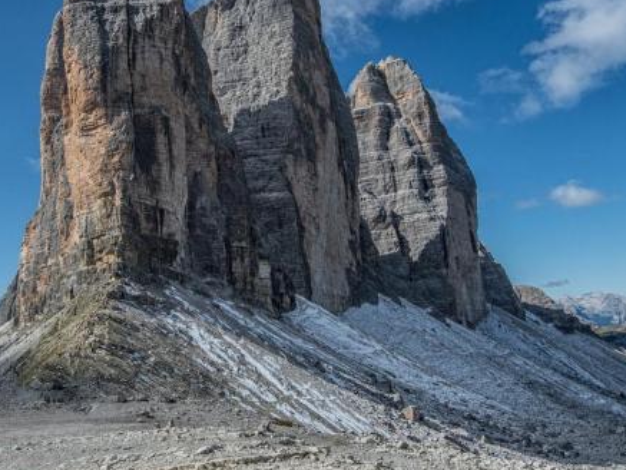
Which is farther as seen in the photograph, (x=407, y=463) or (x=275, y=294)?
(x=275, y=294)

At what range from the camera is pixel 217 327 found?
4926cm

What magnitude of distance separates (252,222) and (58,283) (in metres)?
22.9

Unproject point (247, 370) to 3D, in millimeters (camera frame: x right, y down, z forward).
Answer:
(-3990, 7909, 43043)

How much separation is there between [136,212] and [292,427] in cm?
3207

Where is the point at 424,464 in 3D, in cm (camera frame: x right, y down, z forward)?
(285, 599, 1974)

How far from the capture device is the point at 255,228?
73013 millimetres

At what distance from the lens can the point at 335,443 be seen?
22434mm

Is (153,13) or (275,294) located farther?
(275,294)

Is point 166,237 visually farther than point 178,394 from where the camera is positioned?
Yes

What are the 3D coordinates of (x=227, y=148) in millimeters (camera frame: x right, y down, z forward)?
(-9073, -9019, 74688)

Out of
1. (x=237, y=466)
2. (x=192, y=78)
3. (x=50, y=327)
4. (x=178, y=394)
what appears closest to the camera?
(x=237, y=466)

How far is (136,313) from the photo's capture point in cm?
4509

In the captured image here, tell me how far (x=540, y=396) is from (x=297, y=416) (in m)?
47.3

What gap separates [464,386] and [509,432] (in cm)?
2175

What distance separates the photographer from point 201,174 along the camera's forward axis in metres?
66.1

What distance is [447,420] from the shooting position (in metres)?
47.2

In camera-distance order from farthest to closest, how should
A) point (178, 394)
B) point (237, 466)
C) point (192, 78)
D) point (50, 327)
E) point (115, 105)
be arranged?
point (192, 78) → point (115, 105) → point (50, 327) → point (178, 394) → point (237, 466)

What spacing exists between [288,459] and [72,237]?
141 feet

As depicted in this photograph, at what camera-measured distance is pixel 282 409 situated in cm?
3682

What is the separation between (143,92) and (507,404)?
42.0m

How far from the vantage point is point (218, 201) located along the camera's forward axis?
6846cm

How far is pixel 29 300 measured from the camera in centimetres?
6003
